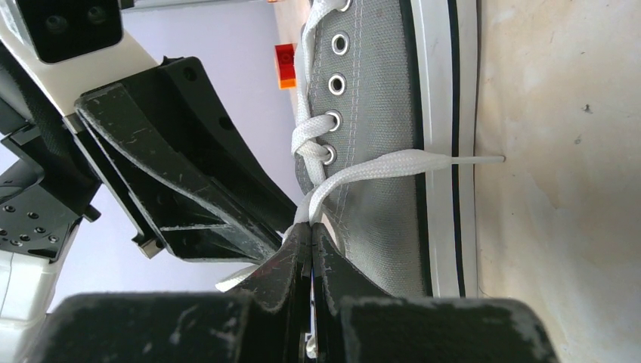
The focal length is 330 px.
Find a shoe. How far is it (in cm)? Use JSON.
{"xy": [379, 131], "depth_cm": 12.9}
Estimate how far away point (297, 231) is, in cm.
12.6
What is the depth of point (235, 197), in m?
0.161
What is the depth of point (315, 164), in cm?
15.7
